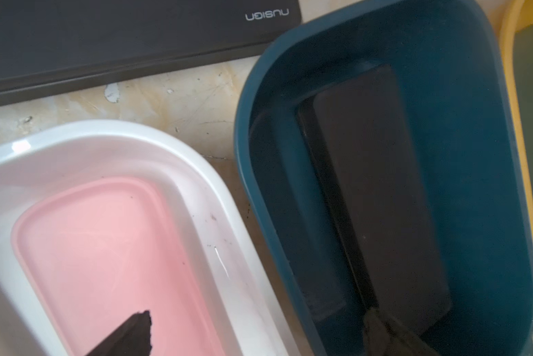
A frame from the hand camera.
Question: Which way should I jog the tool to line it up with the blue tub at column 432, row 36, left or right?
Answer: Going by the photo, right.

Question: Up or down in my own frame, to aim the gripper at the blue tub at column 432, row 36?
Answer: Move the gripper up.

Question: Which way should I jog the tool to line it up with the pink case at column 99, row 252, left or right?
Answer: Going by the photo, left.

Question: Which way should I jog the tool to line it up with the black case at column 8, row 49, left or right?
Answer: Going by the photo, left.

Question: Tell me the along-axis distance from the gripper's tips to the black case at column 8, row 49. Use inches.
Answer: That'd be 2.2 inches.

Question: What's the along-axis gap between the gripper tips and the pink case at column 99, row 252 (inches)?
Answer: Close to 1.5 inches.

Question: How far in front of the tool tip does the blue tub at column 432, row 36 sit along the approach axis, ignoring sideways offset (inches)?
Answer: Roughly 4.0 inches ahead of the tips.

